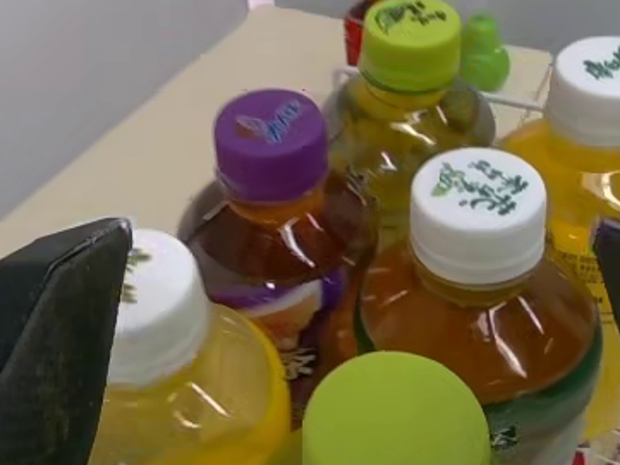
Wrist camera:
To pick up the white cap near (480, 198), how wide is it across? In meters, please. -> Around 0.031 m
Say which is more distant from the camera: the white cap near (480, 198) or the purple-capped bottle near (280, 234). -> The purple-capped bottle
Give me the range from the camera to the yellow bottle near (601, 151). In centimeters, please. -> Around 19.6 cm
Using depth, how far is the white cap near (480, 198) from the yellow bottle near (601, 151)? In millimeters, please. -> Around 62 mm
